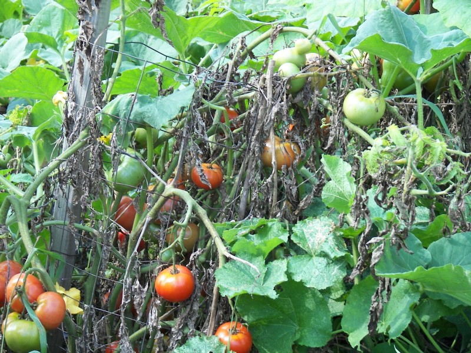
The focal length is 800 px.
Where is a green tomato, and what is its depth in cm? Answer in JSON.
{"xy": [364, 106], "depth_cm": 136.0}
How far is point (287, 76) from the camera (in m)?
1.407
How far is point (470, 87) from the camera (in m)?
1.543
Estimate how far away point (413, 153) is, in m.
1.129
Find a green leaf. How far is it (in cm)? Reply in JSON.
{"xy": [205, 28], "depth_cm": 161.1}
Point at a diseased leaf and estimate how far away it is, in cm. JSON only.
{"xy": [338, 184], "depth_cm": 134.0}
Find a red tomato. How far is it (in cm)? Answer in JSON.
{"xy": [175, 283], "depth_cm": 128.9}
